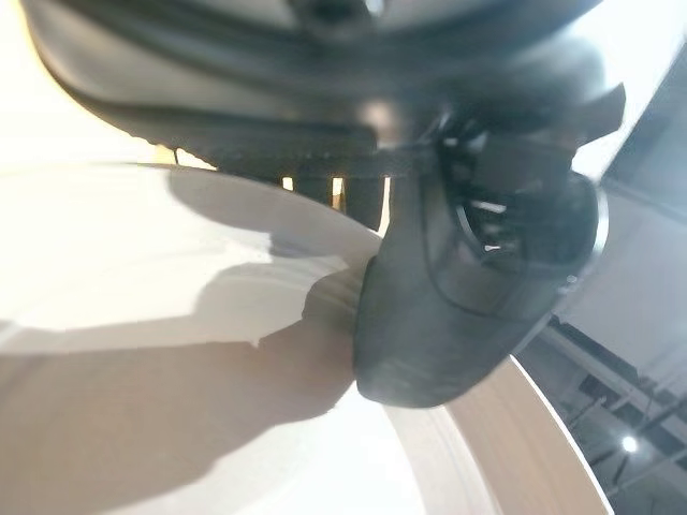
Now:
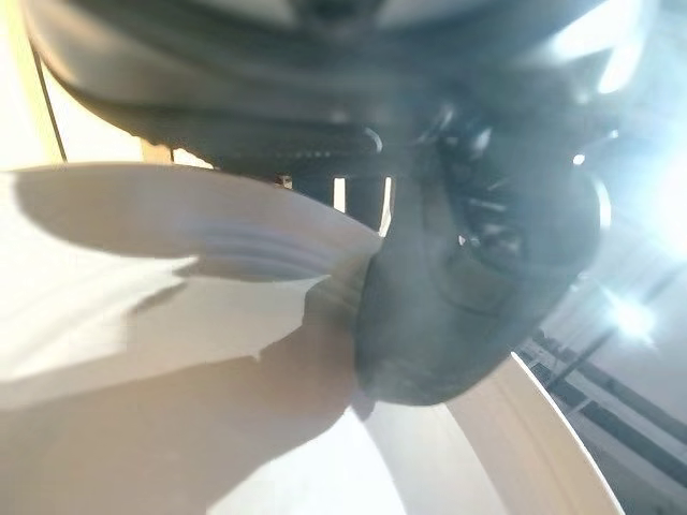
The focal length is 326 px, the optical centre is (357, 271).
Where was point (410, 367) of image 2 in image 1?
on the gripper
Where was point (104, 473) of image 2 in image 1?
out of view
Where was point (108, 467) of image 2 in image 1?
out of view
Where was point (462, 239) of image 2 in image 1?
moved
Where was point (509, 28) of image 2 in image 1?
on the gripper
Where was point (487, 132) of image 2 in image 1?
moved
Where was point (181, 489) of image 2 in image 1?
out of view
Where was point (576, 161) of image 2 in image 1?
on the gripper
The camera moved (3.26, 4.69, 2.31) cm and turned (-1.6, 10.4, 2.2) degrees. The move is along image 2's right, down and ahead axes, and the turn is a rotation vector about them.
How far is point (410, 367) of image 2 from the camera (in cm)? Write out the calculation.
Same point in image 1: it moves with the camera, so can't triangulate
Depth ≈ 7.9 cm
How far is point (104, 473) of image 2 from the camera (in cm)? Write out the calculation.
Same point in image 1: out of view, so can't triangulate
Depth ≈ 7.8 cm
